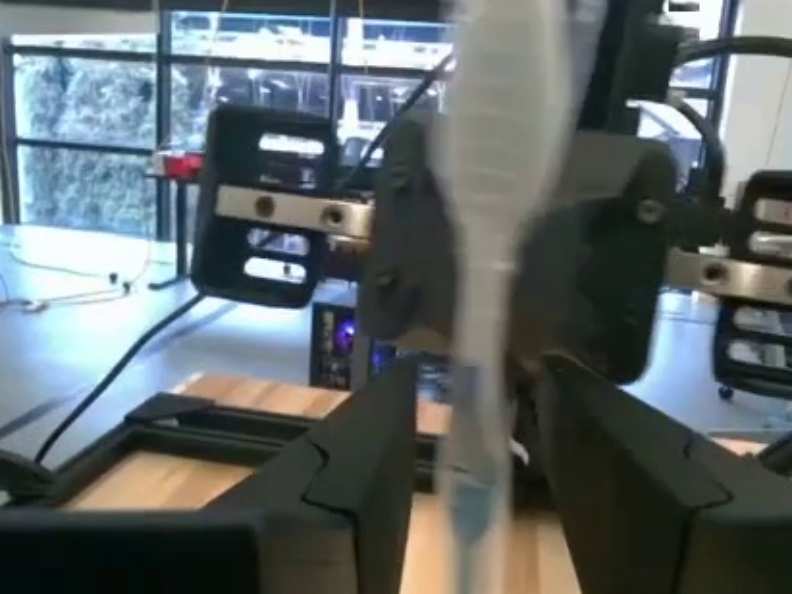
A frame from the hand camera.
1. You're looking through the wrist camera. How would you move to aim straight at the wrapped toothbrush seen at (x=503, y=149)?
Right 0.1 in / up 1.6 in.
